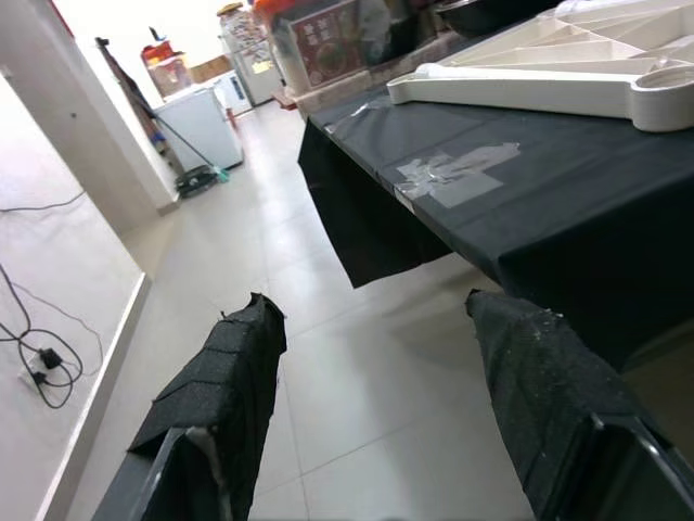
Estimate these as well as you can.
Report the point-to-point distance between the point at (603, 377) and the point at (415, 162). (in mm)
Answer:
465
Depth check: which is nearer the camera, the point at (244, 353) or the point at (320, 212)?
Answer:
point at (244, 353)
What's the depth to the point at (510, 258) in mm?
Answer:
294
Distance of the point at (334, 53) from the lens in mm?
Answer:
1336
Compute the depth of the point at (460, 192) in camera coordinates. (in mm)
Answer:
406
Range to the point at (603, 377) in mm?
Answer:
67
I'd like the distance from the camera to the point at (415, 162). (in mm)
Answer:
511
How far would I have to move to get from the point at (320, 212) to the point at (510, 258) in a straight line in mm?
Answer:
877
